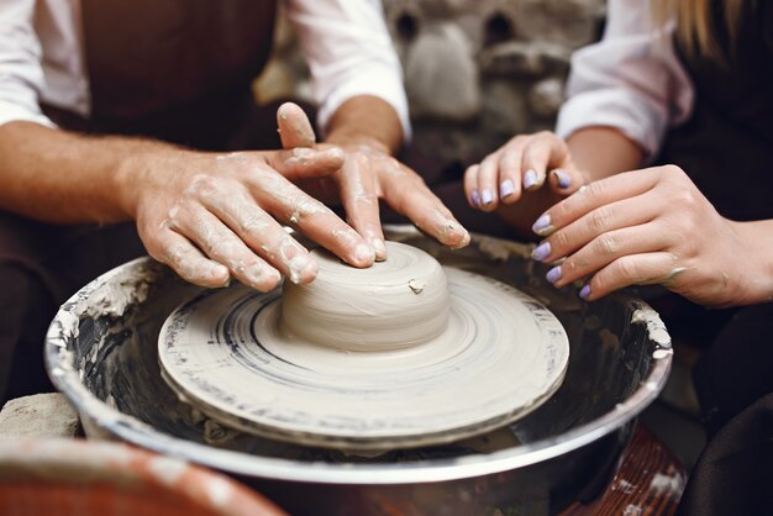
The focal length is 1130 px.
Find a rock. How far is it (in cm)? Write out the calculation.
Pixel: (442, 74)
Edges: (436, 25), (448, 119)
Size in the image = √((448 - 436)² + (119 - 25)²) = 95 px
True size ≈ 16.2 cm
Depth = focal length · true size / size in the image = 1130 · 16.2 / 95 = 192.7 cm
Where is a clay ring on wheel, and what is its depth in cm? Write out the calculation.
Pixel: (366, 353)
Edges: (162, 361), (566, 349)
Size in the image = √((566 - 162)² + (361 - 349)²) = 404 px
True size ≈ 28.9 cm
Depth = focal length · true size / size in the image = 1130 · 28.9 / 404 = 80.8 cm
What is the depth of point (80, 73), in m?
1.204
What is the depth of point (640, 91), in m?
1.195
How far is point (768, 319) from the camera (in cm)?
92.2
